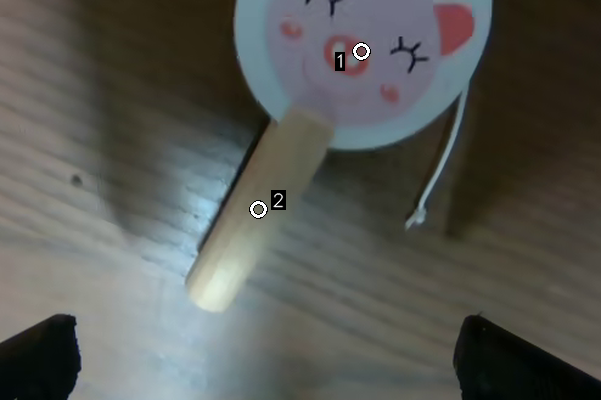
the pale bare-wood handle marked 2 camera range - 3.7 in
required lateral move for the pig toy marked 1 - Right
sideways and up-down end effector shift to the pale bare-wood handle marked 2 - Right: 0.0 in, then up: 1.1 in
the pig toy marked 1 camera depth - 3.1 in
